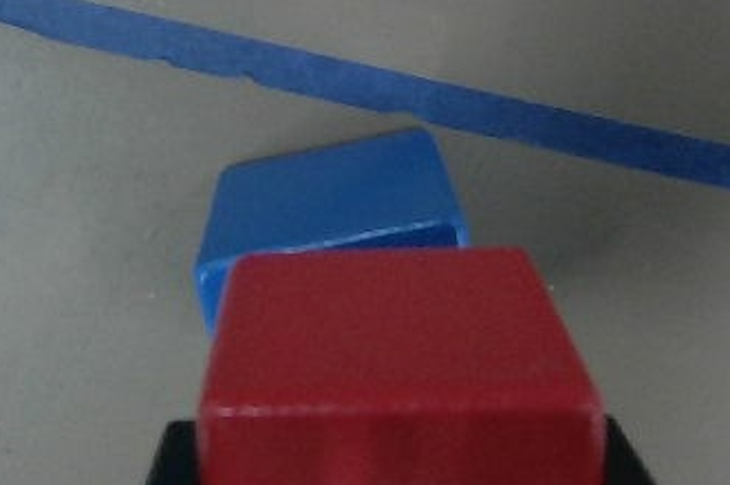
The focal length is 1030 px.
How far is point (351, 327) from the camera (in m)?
0.146
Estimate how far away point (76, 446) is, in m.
0.250
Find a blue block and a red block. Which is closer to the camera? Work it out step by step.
Blue block: at (362, 192), depth ≈ 19.8 cm
Red block: at (402, 422), depth ≈ 12.7 cm
Comparison: 12.7 < 19.8
Answer: red block
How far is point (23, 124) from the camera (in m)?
0.226
